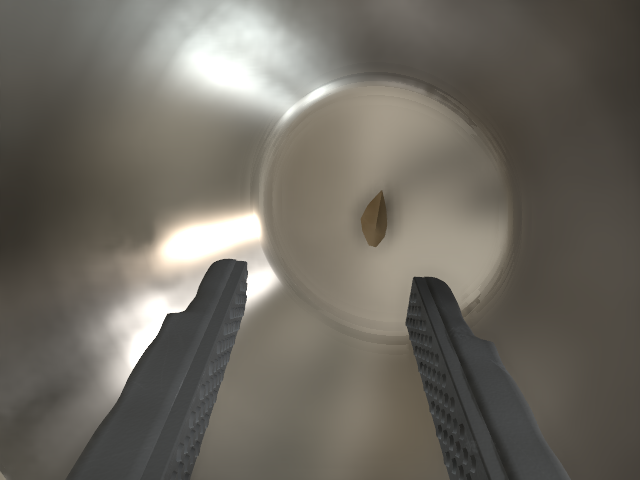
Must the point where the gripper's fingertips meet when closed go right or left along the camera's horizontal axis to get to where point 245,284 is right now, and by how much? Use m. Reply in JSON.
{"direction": "left", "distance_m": 0.025}

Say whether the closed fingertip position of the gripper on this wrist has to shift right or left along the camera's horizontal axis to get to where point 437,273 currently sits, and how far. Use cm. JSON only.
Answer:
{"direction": "right", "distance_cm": 4.8}

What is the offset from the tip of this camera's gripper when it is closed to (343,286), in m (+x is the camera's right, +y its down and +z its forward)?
(0.008, 0.005, 0.080)

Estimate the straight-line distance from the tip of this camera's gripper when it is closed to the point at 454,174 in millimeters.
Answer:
80

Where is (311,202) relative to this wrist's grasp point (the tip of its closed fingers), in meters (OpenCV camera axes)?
(-0.006, -0.034, 0.073)

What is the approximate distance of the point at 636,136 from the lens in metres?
0.15

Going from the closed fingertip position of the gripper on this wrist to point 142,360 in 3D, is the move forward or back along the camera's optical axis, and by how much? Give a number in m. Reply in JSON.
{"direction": "back", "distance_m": 0.059}

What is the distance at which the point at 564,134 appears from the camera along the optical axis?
0.17 meters

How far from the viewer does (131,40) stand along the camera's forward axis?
7.41 inches

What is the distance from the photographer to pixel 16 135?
186mm

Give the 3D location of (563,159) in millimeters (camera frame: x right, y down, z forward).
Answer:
(81, -27, 175)

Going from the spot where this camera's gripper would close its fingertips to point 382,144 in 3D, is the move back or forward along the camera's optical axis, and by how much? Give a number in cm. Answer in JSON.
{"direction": "forward", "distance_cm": 5.1}

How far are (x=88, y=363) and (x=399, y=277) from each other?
0.451 feet

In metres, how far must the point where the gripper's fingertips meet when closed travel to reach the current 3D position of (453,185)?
0.08

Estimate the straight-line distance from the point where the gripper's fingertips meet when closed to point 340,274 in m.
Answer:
0.08

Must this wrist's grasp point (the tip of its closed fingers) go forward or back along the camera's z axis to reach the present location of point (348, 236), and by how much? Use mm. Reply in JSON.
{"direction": "forward", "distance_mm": 71}

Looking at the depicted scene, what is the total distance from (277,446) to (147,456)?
0.530 ft

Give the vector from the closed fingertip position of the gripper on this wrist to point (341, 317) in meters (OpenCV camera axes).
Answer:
(0.008, 0.021, 0.086)

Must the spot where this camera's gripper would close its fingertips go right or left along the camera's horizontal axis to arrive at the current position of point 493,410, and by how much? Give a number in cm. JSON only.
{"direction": "right", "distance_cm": 3.1}

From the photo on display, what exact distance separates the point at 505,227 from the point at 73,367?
184 mm
